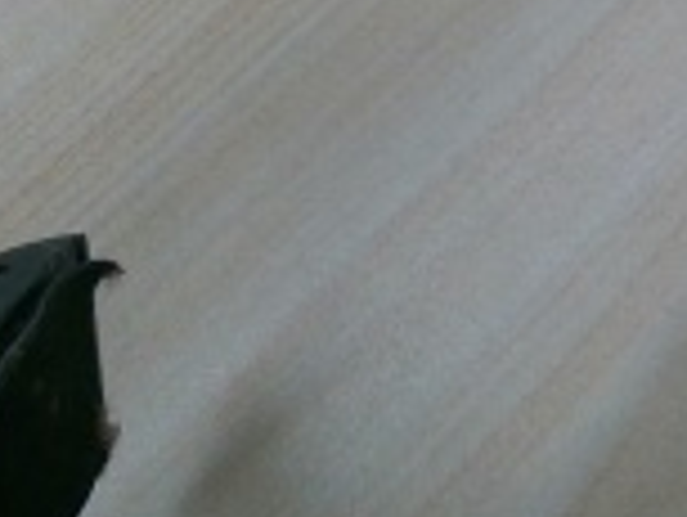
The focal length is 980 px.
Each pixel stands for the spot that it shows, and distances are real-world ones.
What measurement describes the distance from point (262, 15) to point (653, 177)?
0.198ft

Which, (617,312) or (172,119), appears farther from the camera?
(172,119)

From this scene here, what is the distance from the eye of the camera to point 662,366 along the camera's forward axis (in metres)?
0.115

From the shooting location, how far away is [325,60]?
0.138 m

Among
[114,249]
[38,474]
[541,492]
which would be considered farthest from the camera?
[114,249]

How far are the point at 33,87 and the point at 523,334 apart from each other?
80 millimetres

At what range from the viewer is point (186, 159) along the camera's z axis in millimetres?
136

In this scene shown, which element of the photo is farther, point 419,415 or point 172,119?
point 172,119

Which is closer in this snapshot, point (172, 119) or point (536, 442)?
point (536, 442)

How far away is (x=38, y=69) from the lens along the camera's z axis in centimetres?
14.6

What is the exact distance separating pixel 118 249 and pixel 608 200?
0.065 m

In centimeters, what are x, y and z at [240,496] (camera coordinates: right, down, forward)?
(-1.2, 2.9, 12.0)

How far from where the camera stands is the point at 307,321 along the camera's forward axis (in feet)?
0.412

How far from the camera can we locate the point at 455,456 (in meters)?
0.117

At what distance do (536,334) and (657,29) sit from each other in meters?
0.046

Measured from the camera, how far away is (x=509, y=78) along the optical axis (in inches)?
5.18

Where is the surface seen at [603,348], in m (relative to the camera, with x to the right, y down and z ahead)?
(0.032, 0.011, 0.117)

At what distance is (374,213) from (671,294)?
3.9 cm

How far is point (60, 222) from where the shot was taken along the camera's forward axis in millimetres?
137

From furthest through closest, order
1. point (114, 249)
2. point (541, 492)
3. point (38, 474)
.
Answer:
point (114, 249)
point (541, 492)
point (38, 474)

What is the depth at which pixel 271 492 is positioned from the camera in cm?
11.9

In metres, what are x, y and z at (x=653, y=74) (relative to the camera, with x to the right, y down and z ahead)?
(0.042, -0.025, 0.128)

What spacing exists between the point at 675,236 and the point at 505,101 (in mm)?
29
